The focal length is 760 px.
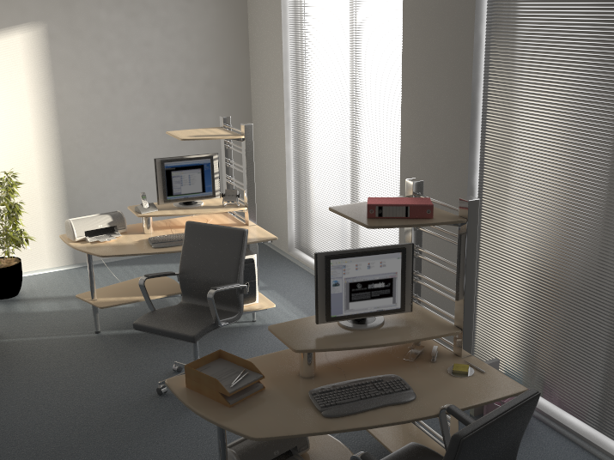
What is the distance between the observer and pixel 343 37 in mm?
6265

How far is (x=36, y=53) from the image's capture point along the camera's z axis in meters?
6.97

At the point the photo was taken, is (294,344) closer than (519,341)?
Yes

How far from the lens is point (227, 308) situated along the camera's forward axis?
203 inches

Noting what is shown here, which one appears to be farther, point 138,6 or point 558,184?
point 138,6

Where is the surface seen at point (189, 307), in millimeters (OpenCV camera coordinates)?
(-801, 530, 5229)

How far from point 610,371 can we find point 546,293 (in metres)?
0.60

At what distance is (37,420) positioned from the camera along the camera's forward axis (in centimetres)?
482

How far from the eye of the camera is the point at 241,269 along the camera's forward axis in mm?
5073

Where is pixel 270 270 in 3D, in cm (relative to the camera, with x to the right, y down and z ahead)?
(-35, 39, 738)

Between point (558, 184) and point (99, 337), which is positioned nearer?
point (558, 184)

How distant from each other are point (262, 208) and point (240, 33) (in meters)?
1.82

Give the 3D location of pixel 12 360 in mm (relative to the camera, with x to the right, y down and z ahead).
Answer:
(-2143, 955, 5633)

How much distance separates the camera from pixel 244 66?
25.9 ft

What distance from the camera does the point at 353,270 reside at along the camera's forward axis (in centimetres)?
378

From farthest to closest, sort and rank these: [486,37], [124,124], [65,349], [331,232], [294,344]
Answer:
[124,124] > [331,232] > [65,349] > [486,37] > [294,344]

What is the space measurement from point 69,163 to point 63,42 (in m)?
1.12

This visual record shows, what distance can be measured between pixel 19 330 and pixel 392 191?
317cm

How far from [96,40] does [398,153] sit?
3.20 meters

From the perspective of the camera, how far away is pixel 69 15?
7.01m

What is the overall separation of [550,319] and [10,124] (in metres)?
5.06

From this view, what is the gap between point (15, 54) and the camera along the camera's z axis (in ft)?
22.6

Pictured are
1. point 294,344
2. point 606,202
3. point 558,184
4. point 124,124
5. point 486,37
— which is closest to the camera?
point 294,344
